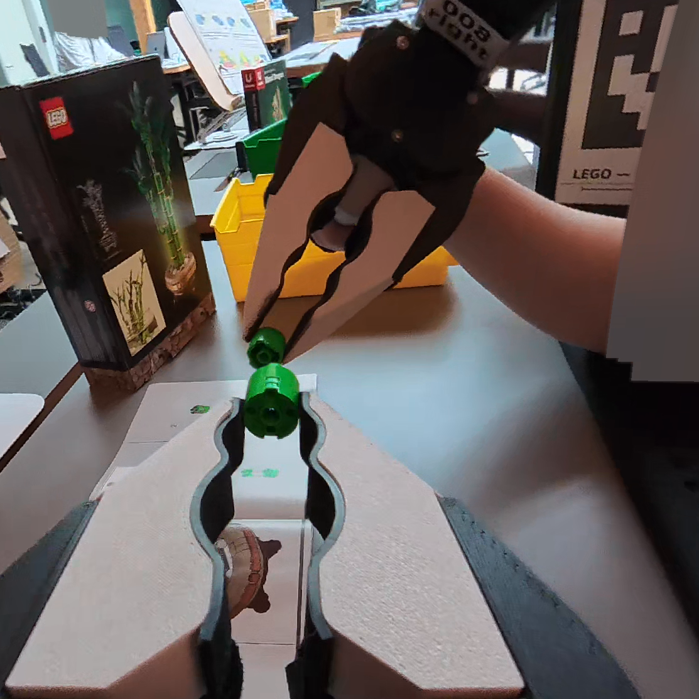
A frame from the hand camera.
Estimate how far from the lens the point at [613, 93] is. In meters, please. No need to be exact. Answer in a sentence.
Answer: The z-distance from the camera to the point at [613, 93] is 0.72 meters.
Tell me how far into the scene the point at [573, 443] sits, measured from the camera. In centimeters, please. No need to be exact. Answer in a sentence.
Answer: In this image, the depth of the point at [573, 443] is roughly 42 centimeters.
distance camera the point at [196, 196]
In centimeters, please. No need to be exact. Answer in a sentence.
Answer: The camera is separated from the point at [196, 196] by 106 centimeters.
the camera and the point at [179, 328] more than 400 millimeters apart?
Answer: yep
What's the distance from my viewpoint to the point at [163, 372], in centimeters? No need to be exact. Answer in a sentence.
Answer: From the viewpoint of this photo, the point at [163, 372] is 53 centimeters away.
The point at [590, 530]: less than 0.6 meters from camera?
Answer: yep
